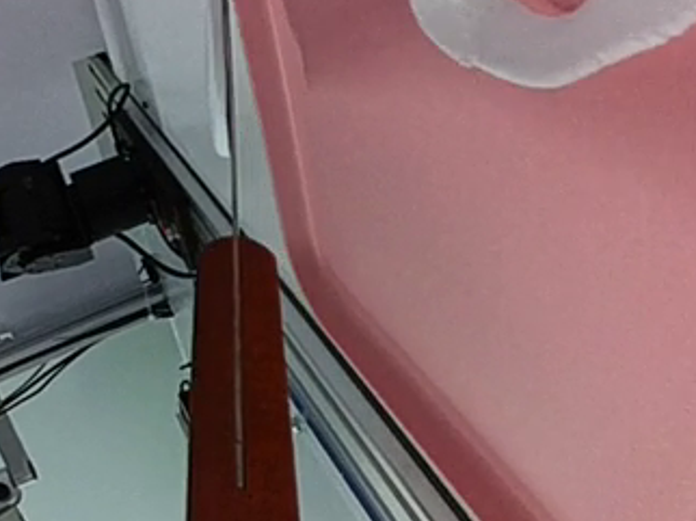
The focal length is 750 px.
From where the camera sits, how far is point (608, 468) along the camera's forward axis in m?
0.174

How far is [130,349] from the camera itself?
1359 millimetres

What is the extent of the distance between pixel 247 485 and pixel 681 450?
10.1cm

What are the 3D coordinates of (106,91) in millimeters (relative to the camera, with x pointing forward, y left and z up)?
(678, 228, 165)

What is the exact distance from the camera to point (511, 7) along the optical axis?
0.135m

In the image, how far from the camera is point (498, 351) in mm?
208

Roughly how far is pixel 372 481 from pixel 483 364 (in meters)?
0.151

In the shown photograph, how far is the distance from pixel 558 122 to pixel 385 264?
0.123m

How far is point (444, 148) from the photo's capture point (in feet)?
0.643

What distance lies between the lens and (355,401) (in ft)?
1.138

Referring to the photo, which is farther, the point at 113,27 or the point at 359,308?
the point at 113,27

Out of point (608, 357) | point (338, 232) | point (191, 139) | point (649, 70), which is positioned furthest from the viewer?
point (191, 139)

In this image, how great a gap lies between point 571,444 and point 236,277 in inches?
4.36

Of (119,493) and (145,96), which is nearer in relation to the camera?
(145,96)

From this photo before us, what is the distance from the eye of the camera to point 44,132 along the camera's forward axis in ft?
2.385

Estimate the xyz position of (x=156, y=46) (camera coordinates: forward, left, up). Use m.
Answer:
(0.479, 0.126, 0.146)

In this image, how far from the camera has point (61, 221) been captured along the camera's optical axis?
0.550 meters

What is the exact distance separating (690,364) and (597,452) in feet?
0.165

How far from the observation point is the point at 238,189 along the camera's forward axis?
413 millimetres

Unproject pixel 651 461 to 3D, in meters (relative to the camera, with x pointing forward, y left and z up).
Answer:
(0.157, -0.070, -0.044)

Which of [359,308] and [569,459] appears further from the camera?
[359,308]

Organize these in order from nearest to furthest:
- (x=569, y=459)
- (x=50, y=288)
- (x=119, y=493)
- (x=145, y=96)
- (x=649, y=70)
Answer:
(x=649, y=70) < (x=569, y=459) < (x=145, y=96) < (x=50, y=288) < (x=119, y=493)

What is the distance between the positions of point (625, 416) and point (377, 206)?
0.116 m
